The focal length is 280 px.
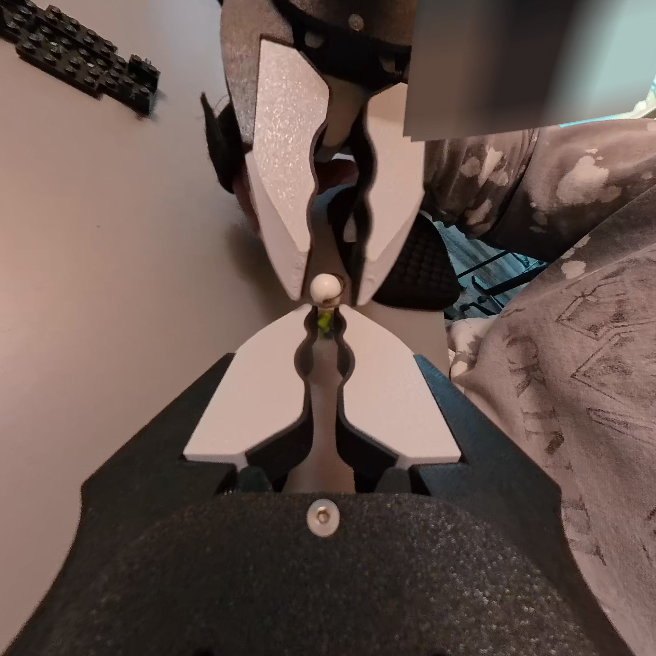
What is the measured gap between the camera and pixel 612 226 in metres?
0.247

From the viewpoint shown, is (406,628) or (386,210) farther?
(386,210)

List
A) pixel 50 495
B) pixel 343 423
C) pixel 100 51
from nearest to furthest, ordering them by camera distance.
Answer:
pixel 343 423, pixel 50 495, pixel 100 51

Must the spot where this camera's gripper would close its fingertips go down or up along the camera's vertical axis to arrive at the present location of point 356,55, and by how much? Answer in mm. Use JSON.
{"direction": "up", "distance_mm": 102}

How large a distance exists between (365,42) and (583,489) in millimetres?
284

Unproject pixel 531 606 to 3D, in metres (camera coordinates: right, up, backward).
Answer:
(0.030, -0.041, -0.040)

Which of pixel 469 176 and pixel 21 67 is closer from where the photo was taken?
pixel 21 67

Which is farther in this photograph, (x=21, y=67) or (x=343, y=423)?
(x=21, y=67)

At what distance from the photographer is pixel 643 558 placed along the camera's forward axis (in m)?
0.157

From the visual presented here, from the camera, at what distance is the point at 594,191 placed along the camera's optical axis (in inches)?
10.28

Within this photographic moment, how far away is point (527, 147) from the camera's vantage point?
0.281 m

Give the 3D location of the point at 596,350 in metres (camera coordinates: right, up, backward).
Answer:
(0.203, -0.017, -0.209)

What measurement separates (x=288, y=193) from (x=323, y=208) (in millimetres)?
167

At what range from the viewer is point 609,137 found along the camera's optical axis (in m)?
0.260

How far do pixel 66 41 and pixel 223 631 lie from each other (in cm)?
27.4

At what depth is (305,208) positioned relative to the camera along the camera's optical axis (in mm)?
104

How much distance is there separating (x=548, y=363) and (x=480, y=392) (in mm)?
59

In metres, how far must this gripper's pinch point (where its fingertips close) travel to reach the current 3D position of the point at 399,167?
0.071

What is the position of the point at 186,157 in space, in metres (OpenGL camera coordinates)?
(-0.095, 0.114, -0.184)

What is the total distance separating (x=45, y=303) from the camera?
0.377ft

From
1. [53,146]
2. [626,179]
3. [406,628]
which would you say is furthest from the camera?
[626,179]

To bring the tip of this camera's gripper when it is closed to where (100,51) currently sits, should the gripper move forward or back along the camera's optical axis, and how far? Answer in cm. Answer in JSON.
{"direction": "forward", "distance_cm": 2.3}

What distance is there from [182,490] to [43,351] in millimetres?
102

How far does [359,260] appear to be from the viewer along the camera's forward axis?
0.369 ft

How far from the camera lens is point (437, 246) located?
0.335 meters

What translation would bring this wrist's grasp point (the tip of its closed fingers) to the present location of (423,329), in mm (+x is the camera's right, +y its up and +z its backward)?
(101, -11, -143)

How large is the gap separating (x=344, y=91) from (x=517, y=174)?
0.876ft
